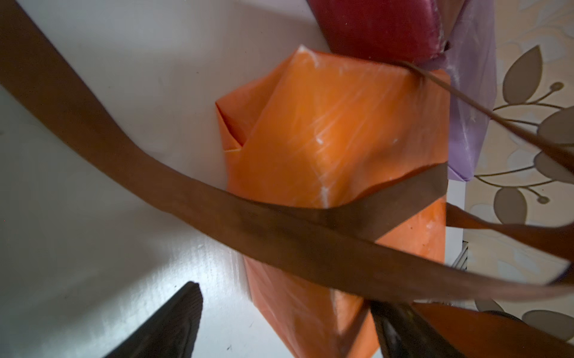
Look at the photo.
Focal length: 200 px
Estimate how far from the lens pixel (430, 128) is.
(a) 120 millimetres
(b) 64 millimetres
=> (a)
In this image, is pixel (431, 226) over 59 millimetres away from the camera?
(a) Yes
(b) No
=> (a)
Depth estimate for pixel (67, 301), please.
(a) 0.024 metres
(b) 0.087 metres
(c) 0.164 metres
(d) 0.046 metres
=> (b)
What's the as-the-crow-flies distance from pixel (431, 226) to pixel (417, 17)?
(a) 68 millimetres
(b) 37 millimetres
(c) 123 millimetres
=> (c)
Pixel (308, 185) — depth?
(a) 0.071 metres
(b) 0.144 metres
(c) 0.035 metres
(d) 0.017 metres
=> (a)
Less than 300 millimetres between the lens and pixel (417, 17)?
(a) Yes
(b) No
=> (a)
